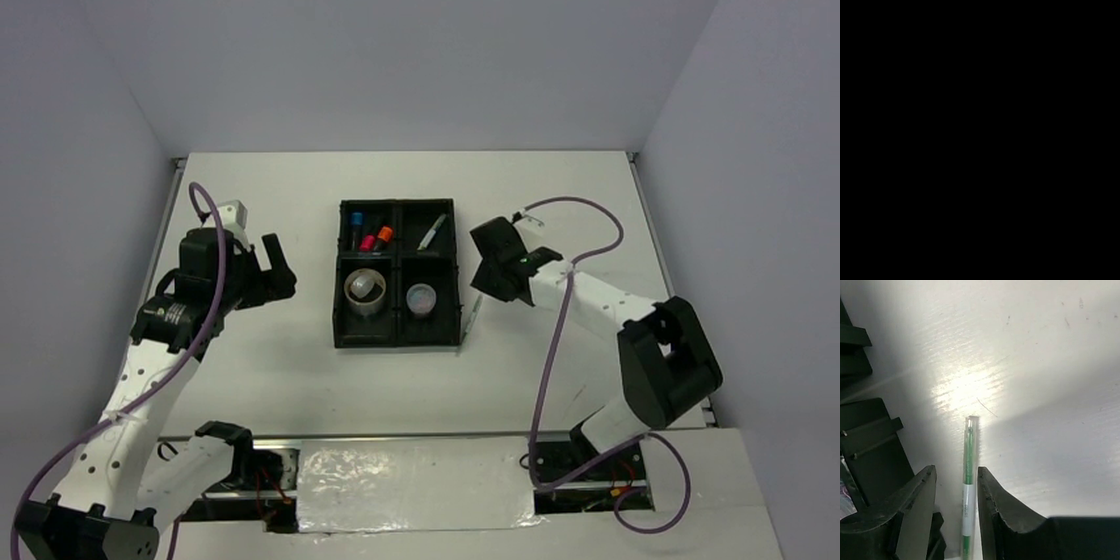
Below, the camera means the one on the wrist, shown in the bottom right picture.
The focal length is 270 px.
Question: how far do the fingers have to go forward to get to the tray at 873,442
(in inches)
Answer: Only counting the approach direction, the tray at 873,442 is forward of the fingertip plane by 1.2in.

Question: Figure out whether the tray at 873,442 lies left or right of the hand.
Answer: The lateral correction needed for the tray at 873,442 is to the left.

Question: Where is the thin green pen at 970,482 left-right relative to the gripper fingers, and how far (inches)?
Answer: I need to move sideways to line up with the thin green pen at 970,482, and the move is 0.4in to the right.

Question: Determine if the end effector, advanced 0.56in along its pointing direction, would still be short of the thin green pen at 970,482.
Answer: yes

